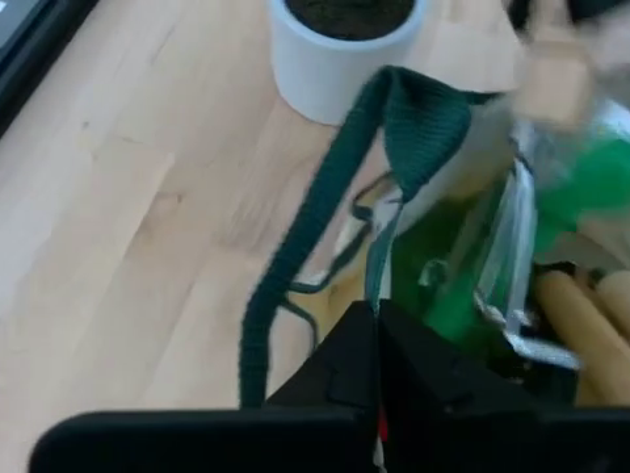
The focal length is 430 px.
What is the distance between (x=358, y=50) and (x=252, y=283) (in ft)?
0.481

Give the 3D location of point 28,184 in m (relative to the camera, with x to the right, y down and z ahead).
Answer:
(-0.184, -0.033, 0.276)

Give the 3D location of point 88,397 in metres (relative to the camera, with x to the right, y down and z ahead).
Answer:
(-0.124, 0.088, 0.233)

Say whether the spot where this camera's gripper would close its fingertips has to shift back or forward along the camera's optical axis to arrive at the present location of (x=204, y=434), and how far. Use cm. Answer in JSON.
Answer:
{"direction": "back", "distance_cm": 7.4}

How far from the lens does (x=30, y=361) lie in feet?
0.781

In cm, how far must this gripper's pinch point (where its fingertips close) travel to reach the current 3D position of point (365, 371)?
4.1

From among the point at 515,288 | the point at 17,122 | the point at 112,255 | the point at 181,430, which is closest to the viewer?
the point at 181,430

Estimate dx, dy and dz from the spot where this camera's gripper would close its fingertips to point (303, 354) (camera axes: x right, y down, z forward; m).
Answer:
(-0.020, 0.048, 0.136)

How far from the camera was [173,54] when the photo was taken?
31.6cm

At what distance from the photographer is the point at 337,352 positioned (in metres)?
0.075

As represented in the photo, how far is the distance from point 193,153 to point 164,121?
0.108 feet

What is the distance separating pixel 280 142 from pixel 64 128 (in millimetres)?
146

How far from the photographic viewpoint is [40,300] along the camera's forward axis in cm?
25.0

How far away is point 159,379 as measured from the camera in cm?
23.8

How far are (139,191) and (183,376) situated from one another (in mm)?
121

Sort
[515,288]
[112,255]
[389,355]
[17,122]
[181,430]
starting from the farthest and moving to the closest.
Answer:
[17,122] > [112,255] > [515,288] > [389,355] > [181,430]

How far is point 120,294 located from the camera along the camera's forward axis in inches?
9.96

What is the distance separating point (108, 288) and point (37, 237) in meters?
0.057

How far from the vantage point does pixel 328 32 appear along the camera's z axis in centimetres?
23.8

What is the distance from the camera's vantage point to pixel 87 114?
0.970 feet

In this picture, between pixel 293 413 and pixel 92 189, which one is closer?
pixel 293 413

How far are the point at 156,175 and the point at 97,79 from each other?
0.300 ft

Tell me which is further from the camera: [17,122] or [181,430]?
[17,122]

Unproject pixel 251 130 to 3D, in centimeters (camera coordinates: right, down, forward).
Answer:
(-4.4, -7.3, 29.5)

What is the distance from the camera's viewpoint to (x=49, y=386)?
0.768ft

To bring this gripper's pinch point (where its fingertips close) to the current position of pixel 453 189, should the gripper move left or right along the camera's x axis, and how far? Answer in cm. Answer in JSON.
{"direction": "right", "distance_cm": 3.1}

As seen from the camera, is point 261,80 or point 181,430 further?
point 261,80
